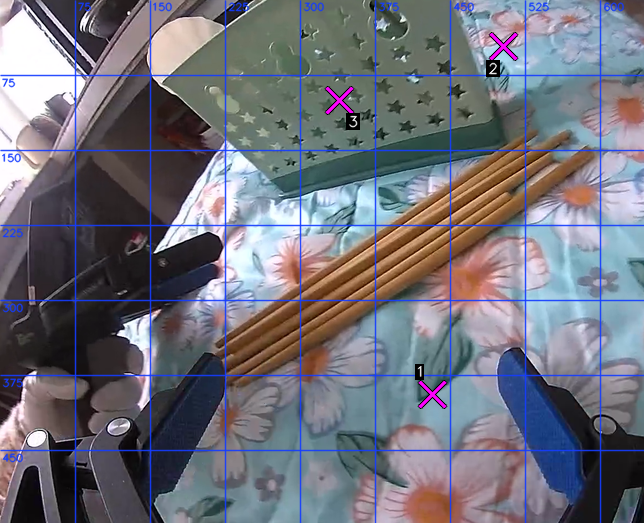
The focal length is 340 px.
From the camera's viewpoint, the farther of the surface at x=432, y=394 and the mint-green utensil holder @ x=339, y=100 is the mint-green utensil holder @ x=339, y=100.
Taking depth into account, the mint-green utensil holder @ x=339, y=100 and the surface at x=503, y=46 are 15.5cm apart.
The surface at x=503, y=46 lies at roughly 20.5cm from the camera.
